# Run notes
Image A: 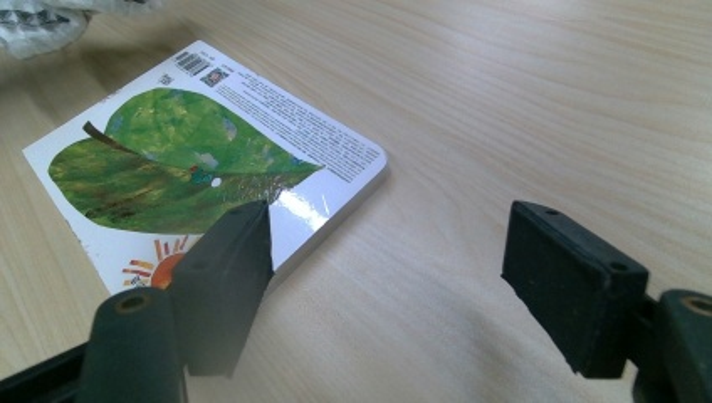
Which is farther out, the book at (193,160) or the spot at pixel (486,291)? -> the book at (193,160)
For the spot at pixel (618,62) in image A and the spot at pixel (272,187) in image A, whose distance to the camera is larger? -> the spot at pixel (618,62) in image A
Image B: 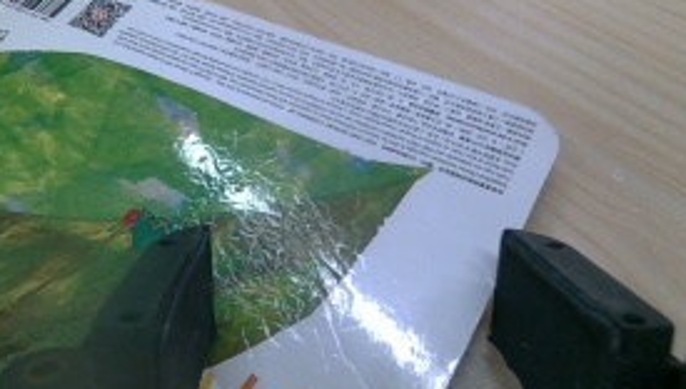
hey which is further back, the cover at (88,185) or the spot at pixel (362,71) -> the spot at pixel (362,71)
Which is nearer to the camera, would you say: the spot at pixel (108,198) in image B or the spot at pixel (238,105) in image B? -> the spot at pixel (108,198) in image B
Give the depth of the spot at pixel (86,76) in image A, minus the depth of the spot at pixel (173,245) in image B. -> 19.5 centimetres
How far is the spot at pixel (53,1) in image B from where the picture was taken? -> 16.5 centimetres
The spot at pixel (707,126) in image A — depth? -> 16.4 centimetres
